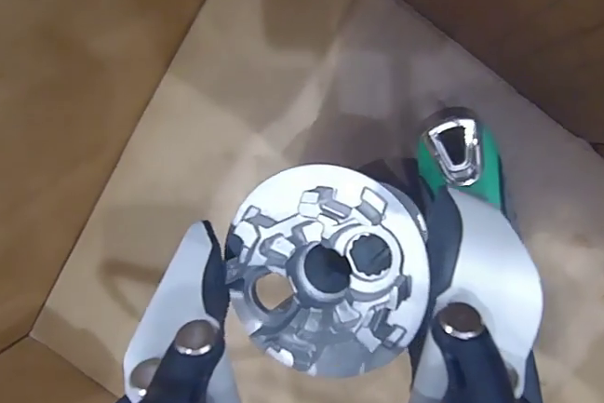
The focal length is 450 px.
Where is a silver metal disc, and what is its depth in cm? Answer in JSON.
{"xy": [327, 308], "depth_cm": 11.6}
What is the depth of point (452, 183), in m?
0.15
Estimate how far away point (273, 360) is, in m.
0.20
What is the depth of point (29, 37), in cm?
10.3
